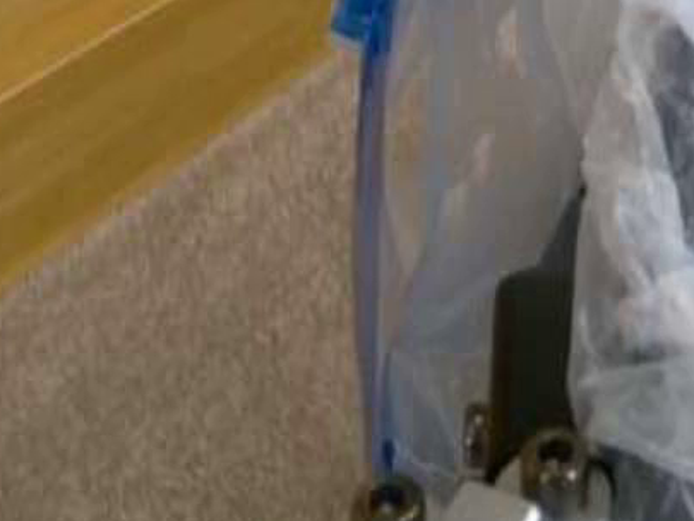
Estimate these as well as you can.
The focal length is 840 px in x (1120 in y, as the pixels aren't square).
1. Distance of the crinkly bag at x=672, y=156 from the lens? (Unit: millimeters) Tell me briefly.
Somewhere near 97 millimetres.
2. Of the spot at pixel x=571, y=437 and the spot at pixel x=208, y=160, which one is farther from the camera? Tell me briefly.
The spot at pixel x=208, y=160, I'd say.
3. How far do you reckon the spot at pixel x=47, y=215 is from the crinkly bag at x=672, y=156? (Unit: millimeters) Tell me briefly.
roughly 407 millimetres
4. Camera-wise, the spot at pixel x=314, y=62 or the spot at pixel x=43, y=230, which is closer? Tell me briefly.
The spot at pixel x=43, y=230 is nearer.
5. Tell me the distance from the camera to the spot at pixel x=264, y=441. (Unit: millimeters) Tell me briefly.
433 millimetres or so.
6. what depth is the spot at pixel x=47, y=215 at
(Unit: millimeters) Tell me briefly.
Roughly 459 millimetres.
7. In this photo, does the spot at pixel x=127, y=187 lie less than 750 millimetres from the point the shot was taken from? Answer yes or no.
yes
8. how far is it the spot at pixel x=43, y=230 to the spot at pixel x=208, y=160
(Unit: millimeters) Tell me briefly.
90 millimetres or so.
